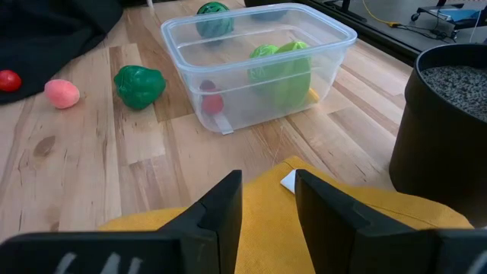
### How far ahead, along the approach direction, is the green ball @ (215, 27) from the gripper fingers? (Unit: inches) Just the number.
8.6

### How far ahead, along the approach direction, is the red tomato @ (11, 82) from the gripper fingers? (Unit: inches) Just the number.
8.1

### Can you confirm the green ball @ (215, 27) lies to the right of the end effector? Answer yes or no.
No.

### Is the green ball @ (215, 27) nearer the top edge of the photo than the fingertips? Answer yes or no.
Yes.

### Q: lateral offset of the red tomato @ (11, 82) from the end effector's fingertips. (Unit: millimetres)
left 293

